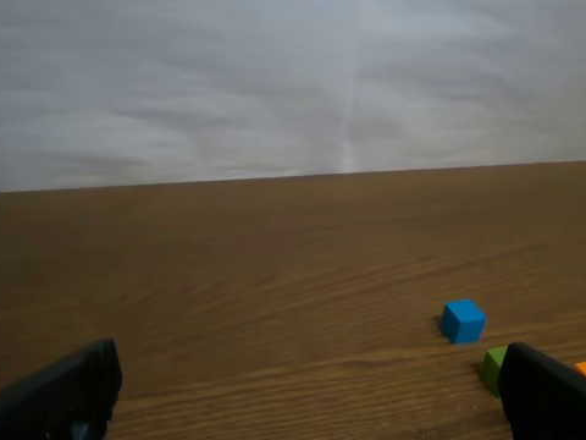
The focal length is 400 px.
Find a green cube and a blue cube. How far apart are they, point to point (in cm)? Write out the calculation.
Green cube: pixel (486, 374), depth ≈ 31.5 cm
Blue cube: pixel (464, 317), depth ≈ 34.6 cm
Difference across the image ≈ 3.9 cm
Depth difference = 34.6 − 31.5 = 3.1 cm
Distance = √(difference across the image² + depth difference²) = √(3.9² + 3.1²) = 5.0 cm
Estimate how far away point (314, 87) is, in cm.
60.6
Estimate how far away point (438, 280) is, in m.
0.43
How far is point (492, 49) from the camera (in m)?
0.65
